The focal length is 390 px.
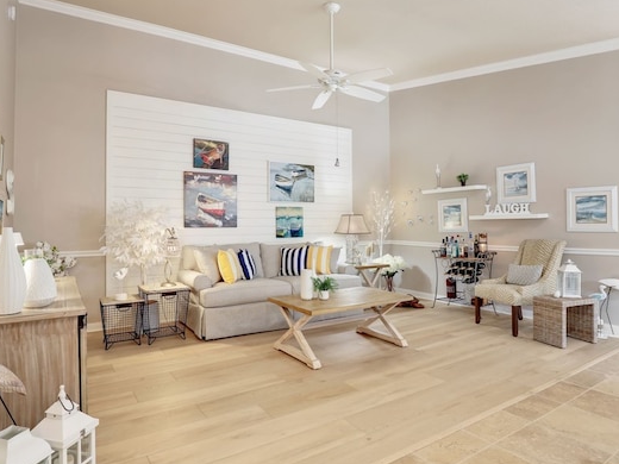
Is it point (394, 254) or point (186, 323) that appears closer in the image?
point (186, 323)

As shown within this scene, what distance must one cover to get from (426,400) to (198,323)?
239cm

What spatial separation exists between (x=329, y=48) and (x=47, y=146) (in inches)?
139

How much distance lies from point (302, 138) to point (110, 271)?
3.17 metres

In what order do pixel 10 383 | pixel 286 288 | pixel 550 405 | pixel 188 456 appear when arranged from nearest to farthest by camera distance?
pixel 10 383, pixel 188 456, pixel 550 405, pixel 286 288

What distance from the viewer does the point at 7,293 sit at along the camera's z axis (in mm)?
1880

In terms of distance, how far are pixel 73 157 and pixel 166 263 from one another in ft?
5.01

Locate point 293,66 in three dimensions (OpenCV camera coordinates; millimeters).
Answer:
(-238, -2396, 5611)

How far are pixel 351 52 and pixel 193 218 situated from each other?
3014mm

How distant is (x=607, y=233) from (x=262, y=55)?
477 cm

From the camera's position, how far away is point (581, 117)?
4884 millimetres

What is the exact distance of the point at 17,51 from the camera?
3770 mm

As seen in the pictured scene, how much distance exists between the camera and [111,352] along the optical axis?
3.64 meters

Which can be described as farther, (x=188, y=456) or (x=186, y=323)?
(x=186, y=323)

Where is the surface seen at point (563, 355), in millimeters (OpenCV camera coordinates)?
(2346, 1136, 3826)

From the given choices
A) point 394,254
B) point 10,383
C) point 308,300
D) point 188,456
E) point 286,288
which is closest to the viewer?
point 10,383

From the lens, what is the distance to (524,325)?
491 centimetres

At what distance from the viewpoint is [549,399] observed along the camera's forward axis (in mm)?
2871

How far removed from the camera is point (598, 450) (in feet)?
7.38

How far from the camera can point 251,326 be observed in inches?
168

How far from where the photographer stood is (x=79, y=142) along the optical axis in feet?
13.5

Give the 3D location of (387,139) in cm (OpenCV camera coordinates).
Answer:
(133, -159, 681)

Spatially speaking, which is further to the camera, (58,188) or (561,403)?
(58,188)
